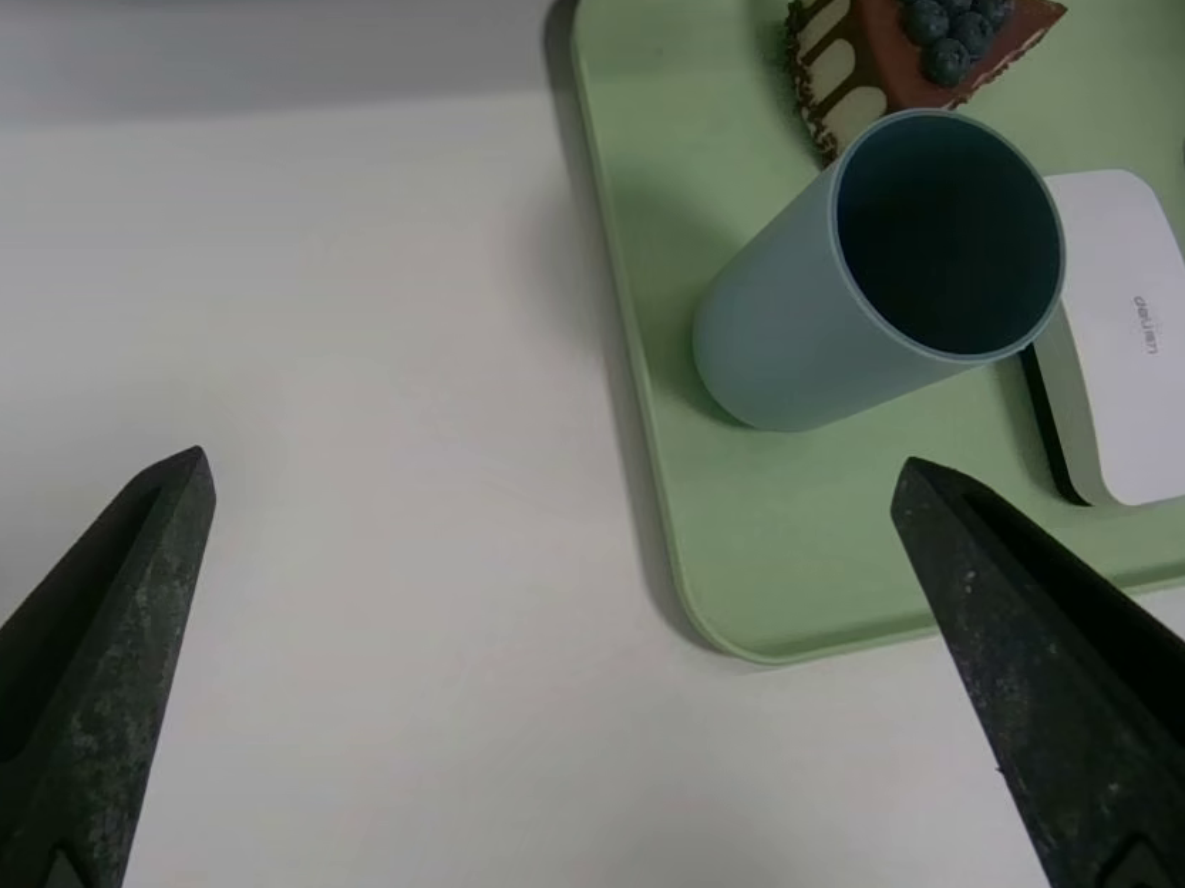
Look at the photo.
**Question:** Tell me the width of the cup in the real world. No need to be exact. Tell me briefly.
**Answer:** It measures about 65 mm.

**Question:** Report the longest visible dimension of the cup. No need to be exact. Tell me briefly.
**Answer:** It's about 111 mm long.

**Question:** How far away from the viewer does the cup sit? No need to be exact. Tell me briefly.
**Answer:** Estimated at 277 mm.

